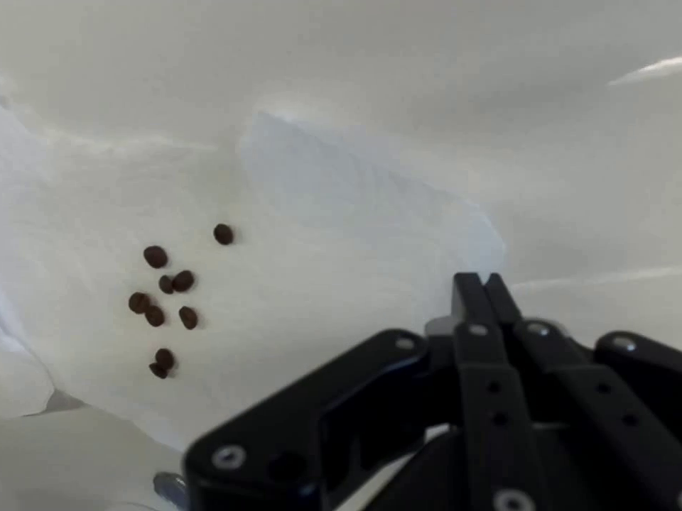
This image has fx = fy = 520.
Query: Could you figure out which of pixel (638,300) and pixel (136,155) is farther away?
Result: pixel (136,155)
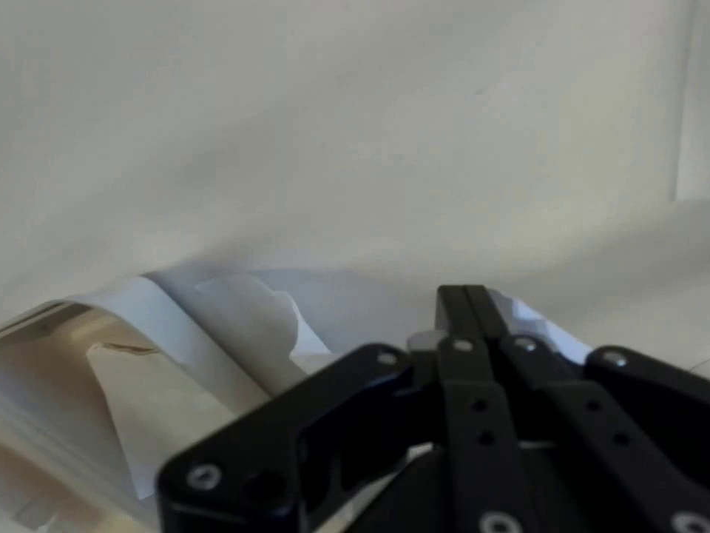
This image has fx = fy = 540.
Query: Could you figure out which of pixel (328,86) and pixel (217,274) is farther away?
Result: pixel (217,274)
